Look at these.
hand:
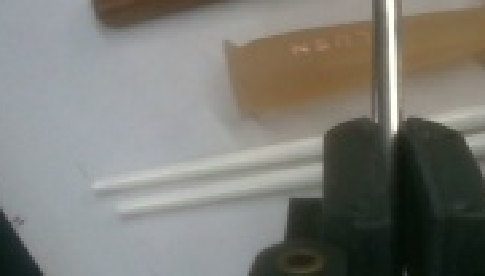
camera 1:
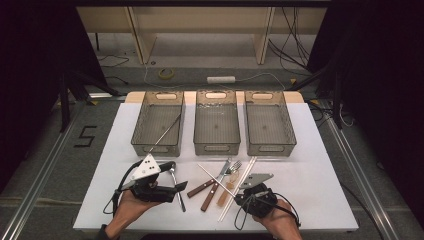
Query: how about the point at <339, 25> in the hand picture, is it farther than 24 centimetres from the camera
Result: No
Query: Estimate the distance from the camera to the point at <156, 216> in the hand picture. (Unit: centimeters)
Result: About 15.5 centimetres
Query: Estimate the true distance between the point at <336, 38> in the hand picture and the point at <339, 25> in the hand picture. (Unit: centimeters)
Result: About 0.7 centimetres
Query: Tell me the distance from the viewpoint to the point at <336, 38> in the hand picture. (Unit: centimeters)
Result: About 14.1 centimetres
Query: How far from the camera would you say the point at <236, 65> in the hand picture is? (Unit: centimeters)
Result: About 14.6 centimetres
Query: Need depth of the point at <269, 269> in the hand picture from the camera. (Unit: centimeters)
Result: About 6.8 centimetres
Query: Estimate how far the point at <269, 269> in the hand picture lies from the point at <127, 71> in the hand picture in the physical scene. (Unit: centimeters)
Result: About 11.3 centimetres
